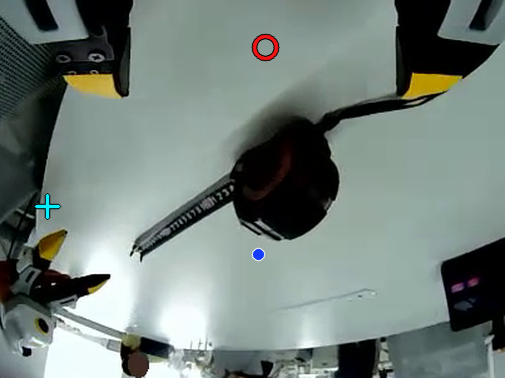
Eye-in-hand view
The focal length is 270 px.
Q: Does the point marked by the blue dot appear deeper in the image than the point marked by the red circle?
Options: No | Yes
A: Yes
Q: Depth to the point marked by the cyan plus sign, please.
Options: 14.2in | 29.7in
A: 14.2in
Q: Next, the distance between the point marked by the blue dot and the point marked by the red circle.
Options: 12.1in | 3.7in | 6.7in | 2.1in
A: 12.1in
